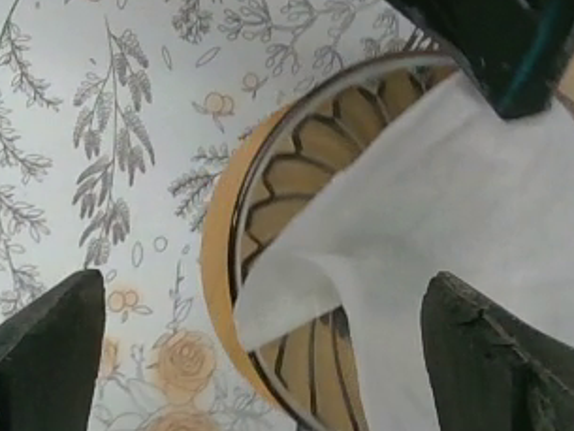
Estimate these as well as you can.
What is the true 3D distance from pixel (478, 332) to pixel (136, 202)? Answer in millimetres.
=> about 243 millimetres
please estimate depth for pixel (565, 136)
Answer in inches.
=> about 7.7 inches
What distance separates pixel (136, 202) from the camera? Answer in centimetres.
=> about 33.3 centimetres
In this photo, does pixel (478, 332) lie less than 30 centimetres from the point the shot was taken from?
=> yes
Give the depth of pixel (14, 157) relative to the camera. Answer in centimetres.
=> about 32.1 centimetres
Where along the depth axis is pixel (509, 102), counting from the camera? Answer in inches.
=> about 7.5 inches
